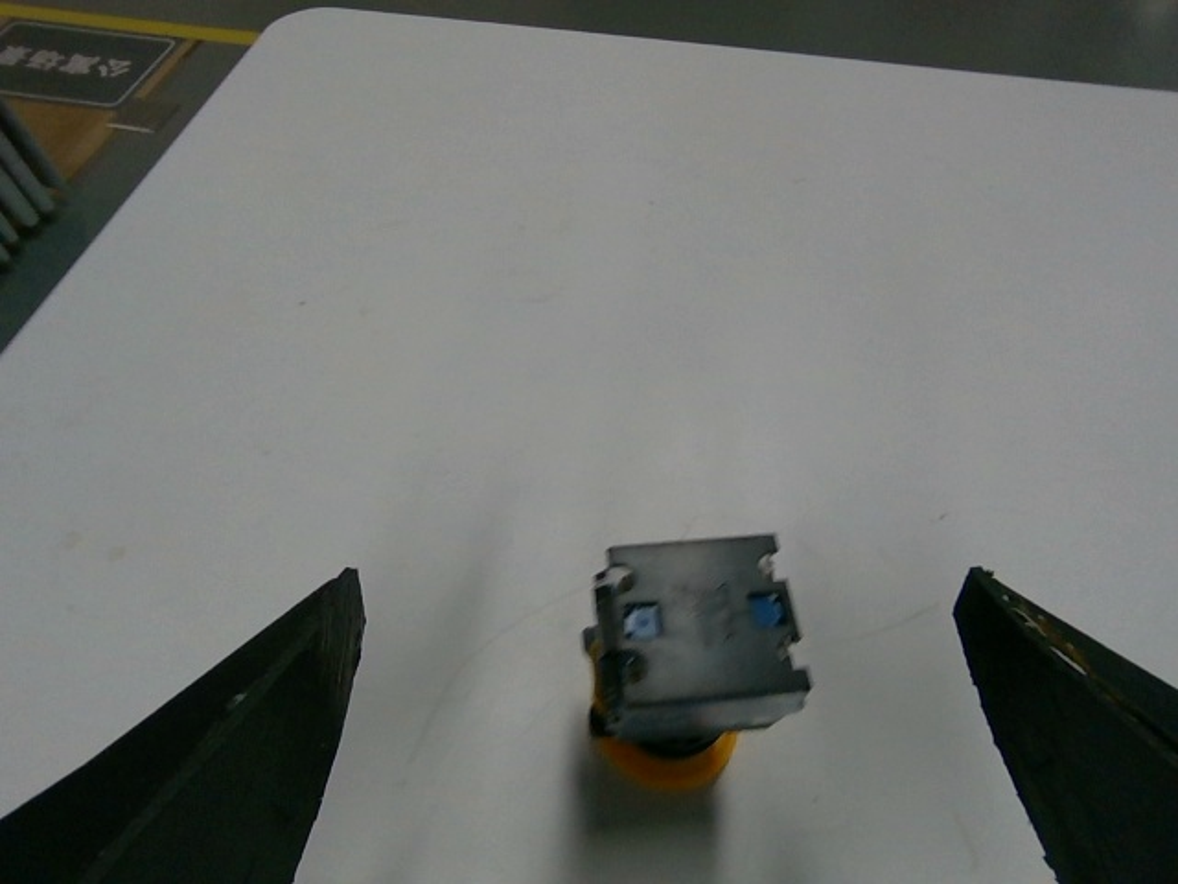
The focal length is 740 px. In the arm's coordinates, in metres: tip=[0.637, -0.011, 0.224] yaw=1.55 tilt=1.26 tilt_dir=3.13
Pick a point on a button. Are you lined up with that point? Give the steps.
Button: at (700, 652)
Going straight down, the gripper lands at: (652, 645)
Gap right in the image ≈ 0.007 m
Gap up in the image ≈ -0.001 m
Image right, in the arm's axes = (cos(yaw), sin(yaw)) = (cos(1.55), sin(1.55)) = (0.021, 1.000)
Image up, in the arm's axes = (-sin(yaw), cos(yaw)) = (-1.000, 0.021)
Move = gap right × image right + gap up × image up = 0.007 × (0.021, 1.000) + (-0.001) × (-1.000, 0.021) = (0.001, 0.007) m
New position = tip + move = (0.637, -0.011) + (0.001, 0.007) = (0.638, -0.004) m
Distance to move = √(0.001² + 0.007²) = 0.007 m
Lined up (within 0.02 m)? 0.007 < 0.02, so yes
